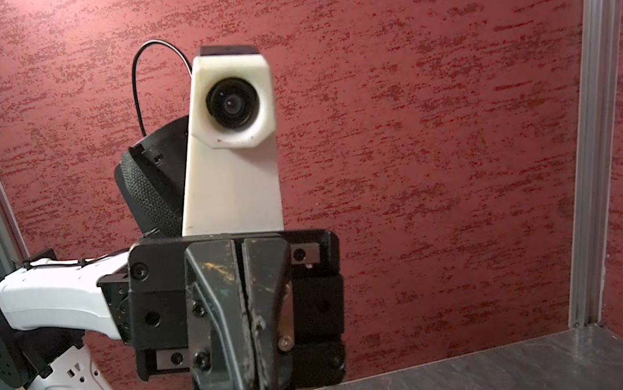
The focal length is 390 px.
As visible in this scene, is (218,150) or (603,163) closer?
(218,150)

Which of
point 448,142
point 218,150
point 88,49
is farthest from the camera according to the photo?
point 448,142

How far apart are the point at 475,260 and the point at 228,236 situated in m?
0.72

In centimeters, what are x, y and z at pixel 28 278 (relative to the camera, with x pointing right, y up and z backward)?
(-28.0, -7.7, -34.0)

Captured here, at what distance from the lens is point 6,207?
583mm

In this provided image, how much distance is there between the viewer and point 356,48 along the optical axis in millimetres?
659

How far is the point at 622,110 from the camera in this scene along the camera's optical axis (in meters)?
0.74

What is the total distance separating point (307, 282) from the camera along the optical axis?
0.20 m

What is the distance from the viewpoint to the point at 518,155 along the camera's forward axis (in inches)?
30.32

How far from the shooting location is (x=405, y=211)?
0.75 metres

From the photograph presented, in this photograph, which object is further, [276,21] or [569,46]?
[569,46]

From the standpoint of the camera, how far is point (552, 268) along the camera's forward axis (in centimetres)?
84.8

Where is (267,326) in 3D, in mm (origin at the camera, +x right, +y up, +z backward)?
(-15, -40, -123)

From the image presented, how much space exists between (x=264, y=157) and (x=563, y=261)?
836mm

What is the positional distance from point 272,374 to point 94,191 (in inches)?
24.72

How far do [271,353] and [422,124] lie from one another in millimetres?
650

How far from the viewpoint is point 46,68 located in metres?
0.56

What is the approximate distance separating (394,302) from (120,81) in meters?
0.62

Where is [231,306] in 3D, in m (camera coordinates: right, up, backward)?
(-0.028, -0.036, -0.128)

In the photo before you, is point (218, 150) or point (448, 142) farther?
point (448, 142)

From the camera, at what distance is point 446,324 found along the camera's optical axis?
0.83m

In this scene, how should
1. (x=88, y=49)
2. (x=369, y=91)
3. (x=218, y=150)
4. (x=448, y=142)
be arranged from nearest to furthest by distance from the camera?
(x=218, y=150), (x=88, y=49), (x=369, y=91), (x=448, y=142)

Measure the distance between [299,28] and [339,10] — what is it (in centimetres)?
6.5
